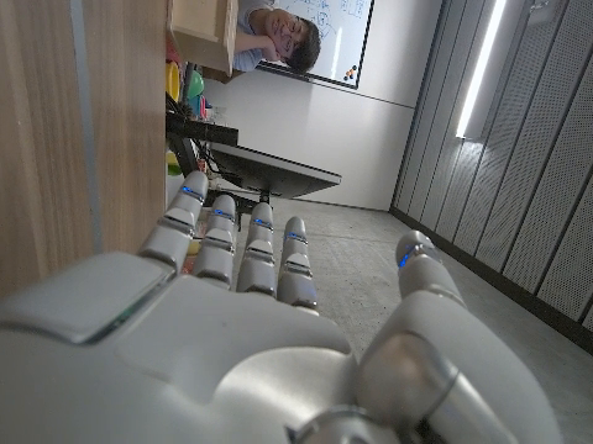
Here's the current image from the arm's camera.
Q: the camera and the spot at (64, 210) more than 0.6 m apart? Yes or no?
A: no
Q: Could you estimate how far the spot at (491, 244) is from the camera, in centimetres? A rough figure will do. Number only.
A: 150
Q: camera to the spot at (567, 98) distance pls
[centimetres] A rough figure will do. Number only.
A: 117
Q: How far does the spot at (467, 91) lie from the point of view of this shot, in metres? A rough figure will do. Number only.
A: 1.75
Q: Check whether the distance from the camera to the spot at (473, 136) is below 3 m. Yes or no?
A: yes
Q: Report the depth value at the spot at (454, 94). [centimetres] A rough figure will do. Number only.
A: 187
